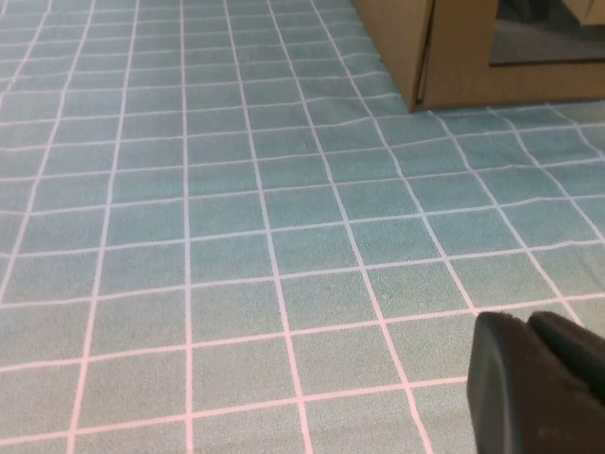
range to the point at column 461, row 272 (m) = 0.324
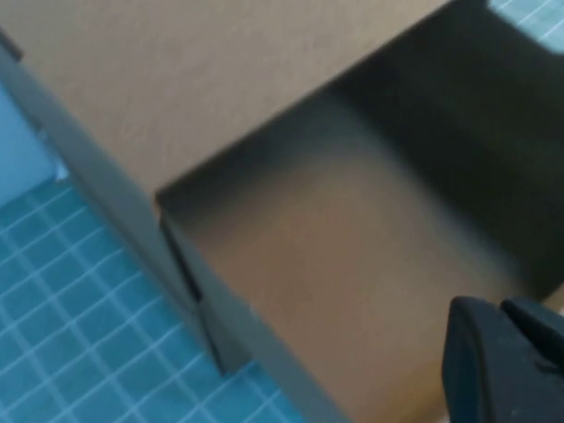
range to the point at column 67, row 260 (m) = 0.624
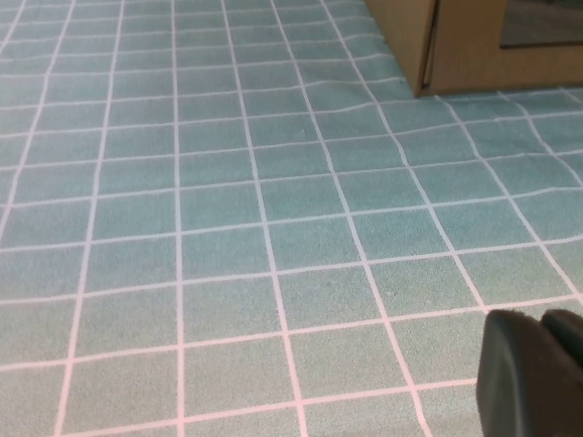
range to the point at column 297, row 196 (m) = 0.375
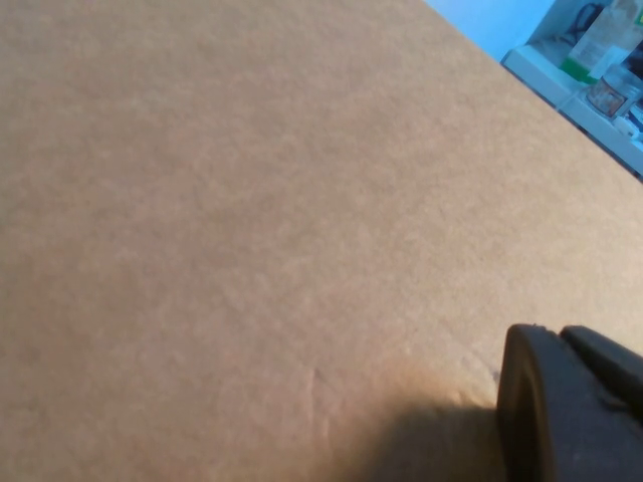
range to the point at column 172, row 336 (m) = 0.122
